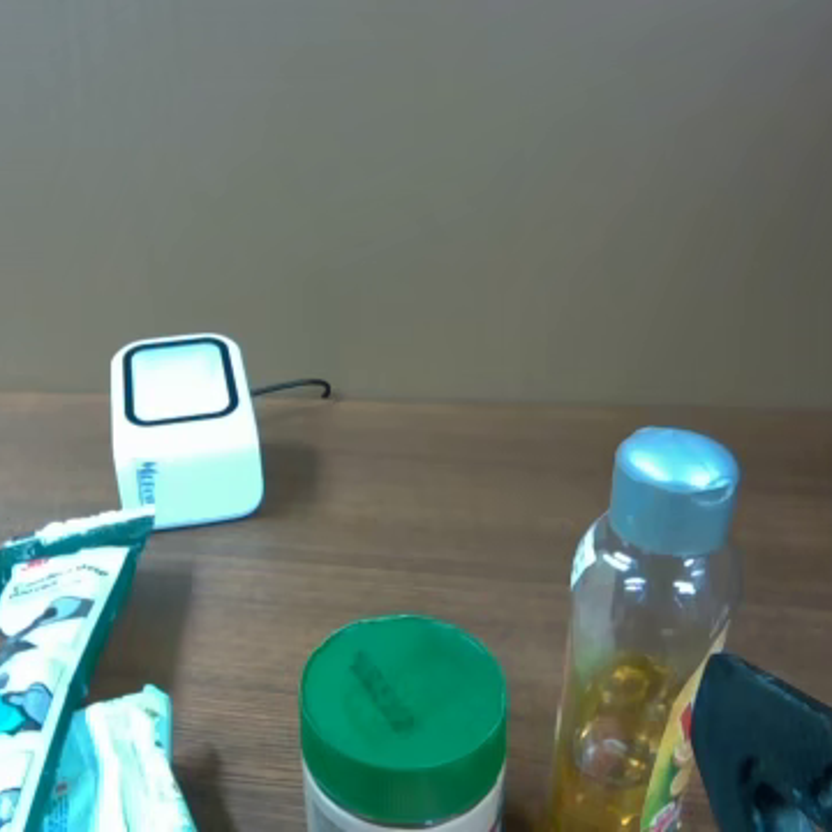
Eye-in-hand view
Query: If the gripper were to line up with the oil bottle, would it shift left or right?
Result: right
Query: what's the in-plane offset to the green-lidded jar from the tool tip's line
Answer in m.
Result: right: 0.021, then down: 0.101
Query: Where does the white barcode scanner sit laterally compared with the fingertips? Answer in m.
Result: left: 0.094
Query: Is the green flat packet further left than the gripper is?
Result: Yes.
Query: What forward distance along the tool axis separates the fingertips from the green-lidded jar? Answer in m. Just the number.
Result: 0.097
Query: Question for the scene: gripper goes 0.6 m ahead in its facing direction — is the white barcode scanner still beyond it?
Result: No.
